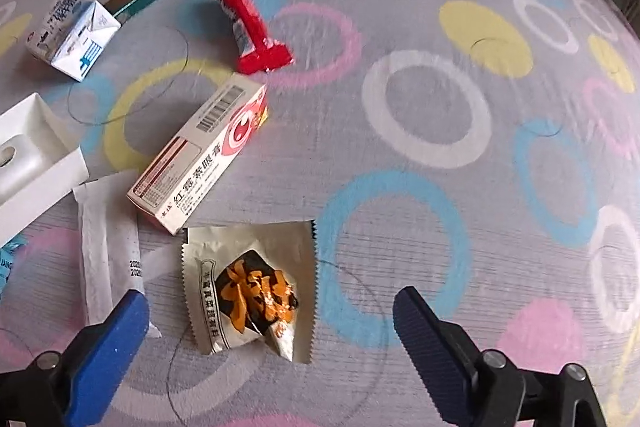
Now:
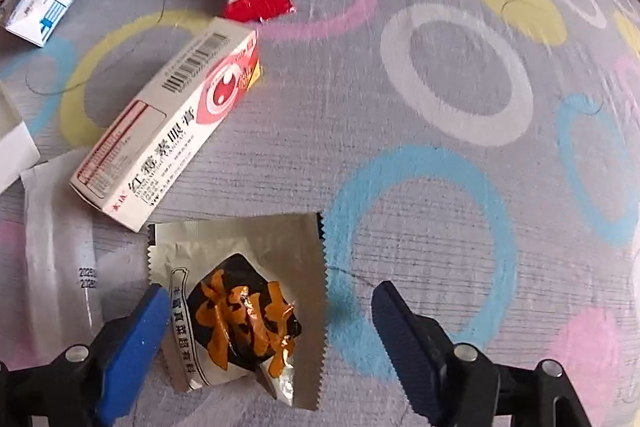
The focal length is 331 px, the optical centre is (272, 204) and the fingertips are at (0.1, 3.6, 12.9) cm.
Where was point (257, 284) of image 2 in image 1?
[267, 270]
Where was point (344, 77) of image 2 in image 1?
[332, 117]
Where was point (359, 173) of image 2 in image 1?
[341, 191]
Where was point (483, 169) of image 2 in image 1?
[442, 186]
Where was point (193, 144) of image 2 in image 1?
[218, 170]
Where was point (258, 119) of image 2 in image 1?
[265, 152]
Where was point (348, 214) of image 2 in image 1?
[333, 221]
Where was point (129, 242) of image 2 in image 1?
[167, 242]
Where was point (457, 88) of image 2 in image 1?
[423, 123]
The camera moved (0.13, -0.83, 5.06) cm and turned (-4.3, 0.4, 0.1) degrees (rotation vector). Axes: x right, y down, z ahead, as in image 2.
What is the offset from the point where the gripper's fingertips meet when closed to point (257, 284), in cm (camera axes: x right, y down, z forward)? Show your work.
Same point in image 1: (267, 270)
Lens distortion: small
With the camera's turn undone = (267, 270) rotated by (4.3, -0.4, -0.1) degrees = (265, 245)
Disparity in y = 245 - 284 = -39 px
Pixels from centre = 245 - 204 = 41 px
Depth = (focal length * move down - pixels from centre * move ahead) / disparity = (331 * (-0.83) - 41 * 5.06) / (-39) = (-274.73 - 207.46) / (-39) = -482.19 / (-39) = 12.4 cm
Right of the camera = (x - centre x) * depth / focal length = (257 - 272) * 12.4 / 331 = -0.6 cm
Down from the camera = (y - centre y) * depth / focal length = (284 - 204) * 12.4 / 331 = 3.0 cm
Offset = (right, down, depth) - fingertips = (-0.6, 3.0, 12.4) - (0.1, 3.6, 12.9) = (-0.7, -0.6, -0.5) cm
If I closed now, would that point be between the fingertips? yes
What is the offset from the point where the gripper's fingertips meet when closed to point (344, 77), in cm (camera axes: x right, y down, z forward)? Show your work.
Same point in image 1: (332, 117)
Lens distortion: too large to triangulate
Estimated depth ≈ 15.7 cm
Right of the camera ≈ 3.7 cm
Down from the camera ≈ -6.5 cm
Offset = (right, down, depth) - fingertips = (3.7, -6.5, 15.7) - (0.1, 3.6, 12.9) = (3.6, -10.1, 2.8) cm
If I closed now, would that point be between the fingertips? no
